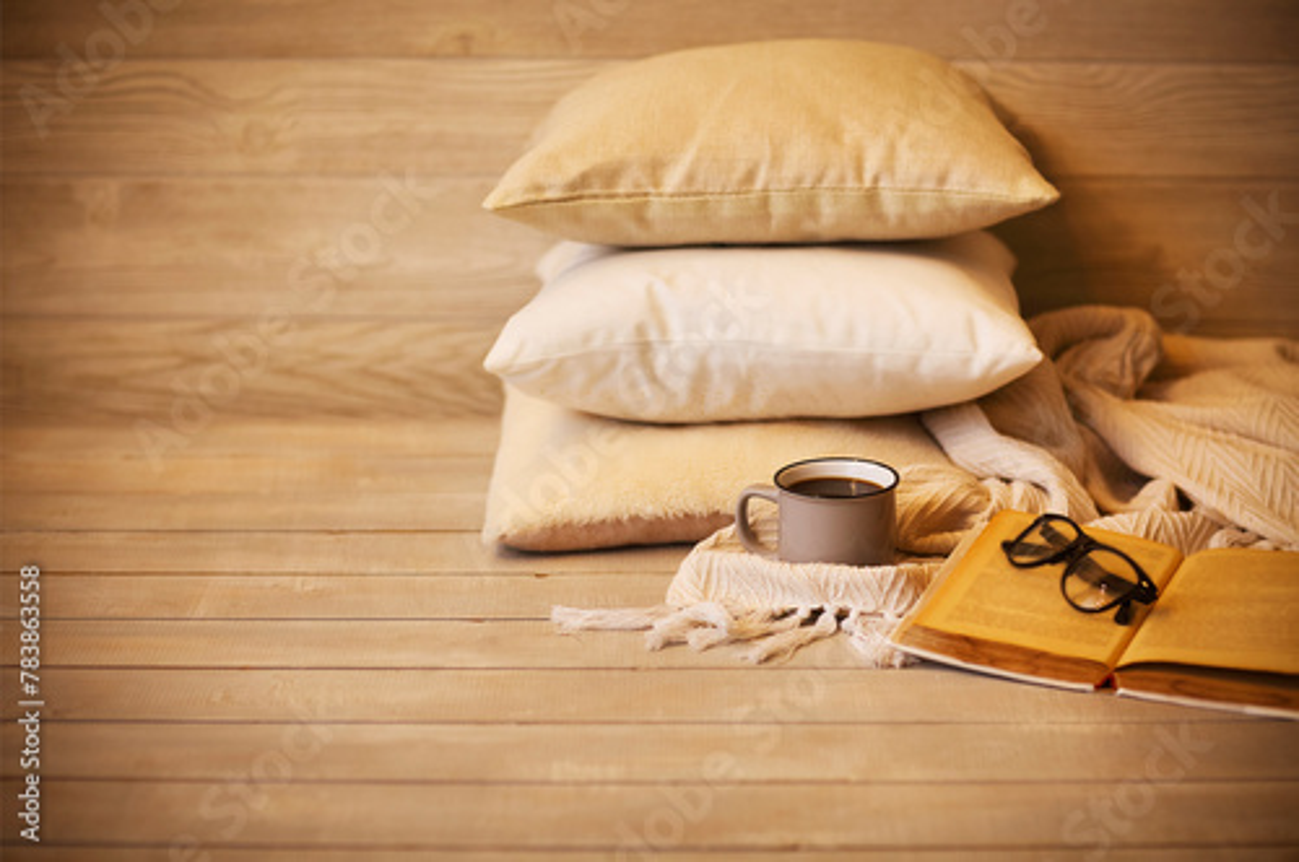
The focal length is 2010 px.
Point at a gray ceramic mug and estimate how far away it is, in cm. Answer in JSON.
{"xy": [827, 512], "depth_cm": 141.3}
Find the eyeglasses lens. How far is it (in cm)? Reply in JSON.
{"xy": [1100, 580], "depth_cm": 136.3}
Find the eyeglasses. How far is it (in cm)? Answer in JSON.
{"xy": [1084, 567], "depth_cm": 137.9}
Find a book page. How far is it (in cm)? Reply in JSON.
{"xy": [1035, 598], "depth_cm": 136.4}
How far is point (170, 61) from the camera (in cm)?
189.3
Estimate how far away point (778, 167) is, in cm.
154.6
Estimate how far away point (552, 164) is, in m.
1.553
